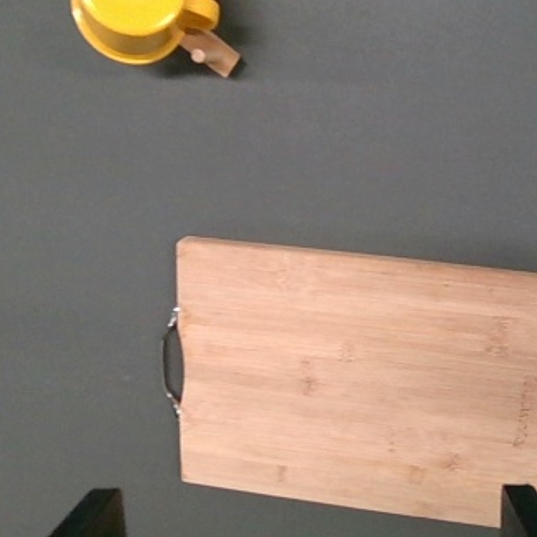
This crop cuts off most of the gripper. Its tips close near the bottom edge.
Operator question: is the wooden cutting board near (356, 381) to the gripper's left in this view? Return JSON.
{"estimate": false}

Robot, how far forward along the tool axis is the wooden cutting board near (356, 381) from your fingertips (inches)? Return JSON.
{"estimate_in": 15.3}

